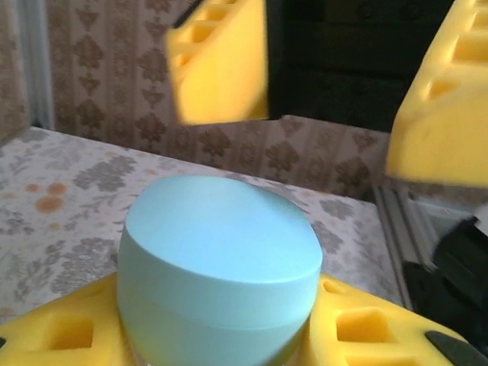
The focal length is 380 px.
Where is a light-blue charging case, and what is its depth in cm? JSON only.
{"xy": [220, 256], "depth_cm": 6.1}
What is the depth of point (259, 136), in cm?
75.1
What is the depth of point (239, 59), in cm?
13.8
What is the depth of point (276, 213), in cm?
7.9
